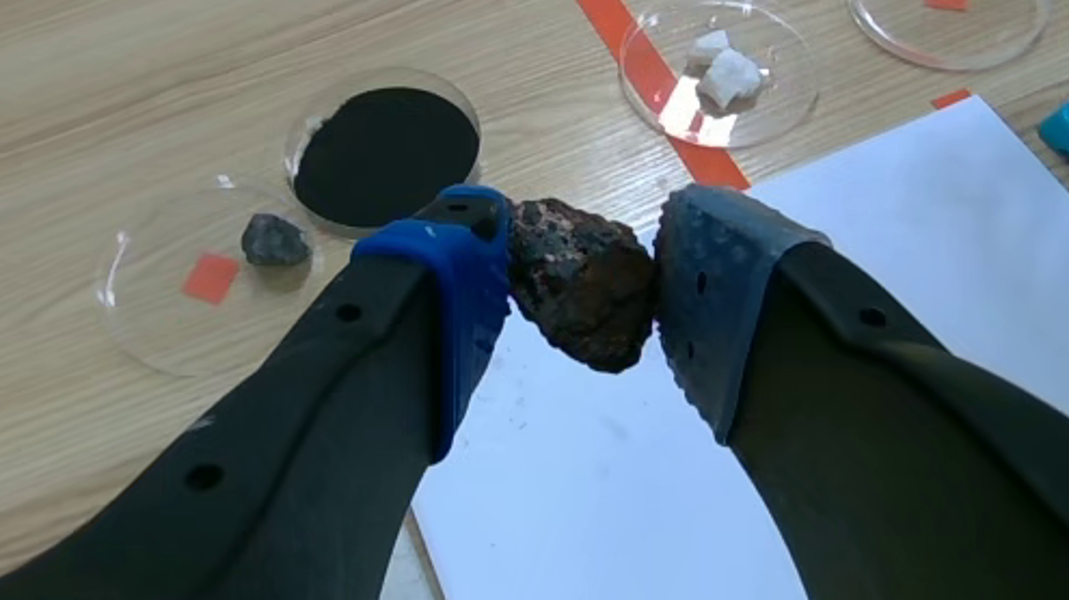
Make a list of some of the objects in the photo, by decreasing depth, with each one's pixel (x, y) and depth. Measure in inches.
white rock: [707, 48]; 15.4 in
black powder dish: [376, 152]; 15.2 in
white rock: [731, 76]; 14.9 in
clear petri dish: [176, 288]; 14.1 in
dark gray rock: [268, 240]; 13.6 in

